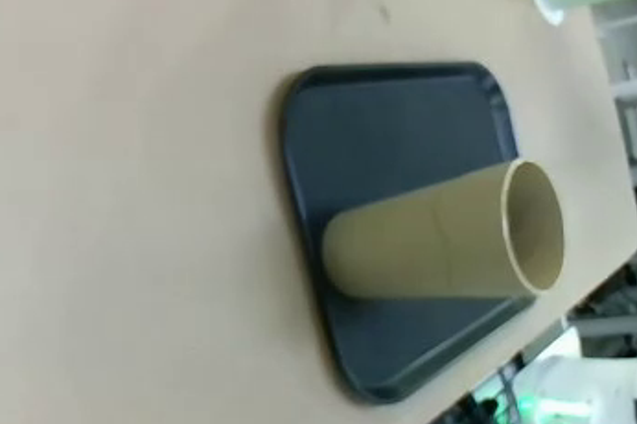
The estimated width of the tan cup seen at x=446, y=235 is 7.4cm.
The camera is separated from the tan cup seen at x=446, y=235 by 40.3cm.
